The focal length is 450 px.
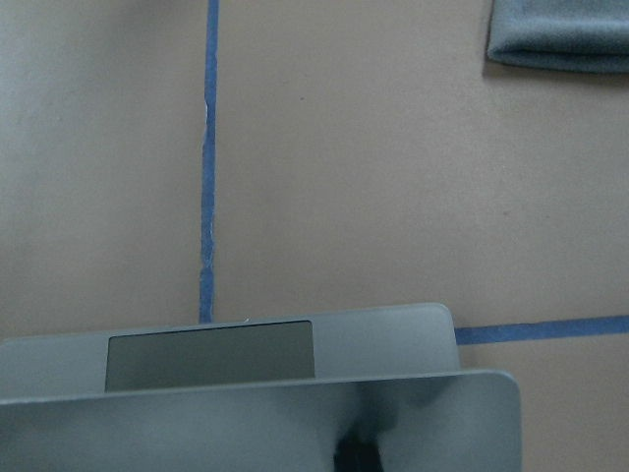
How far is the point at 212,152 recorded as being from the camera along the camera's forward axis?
0.349 m

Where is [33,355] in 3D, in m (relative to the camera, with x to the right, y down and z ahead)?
(-0.191, 0.082, 0.308)

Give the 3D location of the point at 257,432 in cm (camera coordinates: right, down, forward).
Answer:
(-1.9, 6.4, 14.8)

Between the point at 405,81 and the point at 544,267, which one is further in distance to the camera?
the point at 405,81

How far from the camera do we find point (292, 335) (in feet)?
0.932

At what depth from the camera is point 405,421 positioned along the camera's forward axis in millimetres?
143

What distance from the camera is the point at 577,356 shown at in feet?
0.858

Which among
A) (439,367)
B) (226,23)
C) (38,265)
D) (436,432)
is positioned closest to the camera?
(436,432)

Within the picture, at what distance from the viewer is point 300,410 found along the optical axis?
14.3 cm

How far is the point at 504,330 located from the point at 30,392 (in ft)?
1.004

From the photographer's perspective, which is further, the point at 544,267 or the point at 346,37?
the point at 346,37

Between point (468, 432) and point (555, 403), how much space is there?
144 millimetres

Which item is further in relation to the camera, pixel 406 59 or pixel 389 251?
pixel 406 59

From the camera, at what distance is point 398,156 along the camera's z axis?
0.323m

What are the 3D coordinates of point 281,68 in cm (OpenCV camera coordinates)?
(-2.8, -13.4, 36.6)

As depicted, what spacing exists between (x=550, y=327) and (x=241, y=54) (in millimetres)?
307

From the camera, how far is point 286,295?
0.302 meters

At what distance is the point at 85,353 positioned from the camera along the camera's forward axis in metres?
0.302

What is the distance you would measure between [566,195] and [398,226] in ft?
0.359

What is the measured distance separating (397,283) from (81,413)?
19.5cm

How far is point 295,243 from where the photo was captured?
1.029 feet

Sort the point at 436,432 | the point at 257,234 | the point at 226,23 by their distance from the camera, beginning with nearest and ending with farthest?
the point at 436,432, the point at 257,234, the point at 226,23

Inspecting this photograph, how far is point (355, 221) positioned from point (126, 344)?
0.568 feet
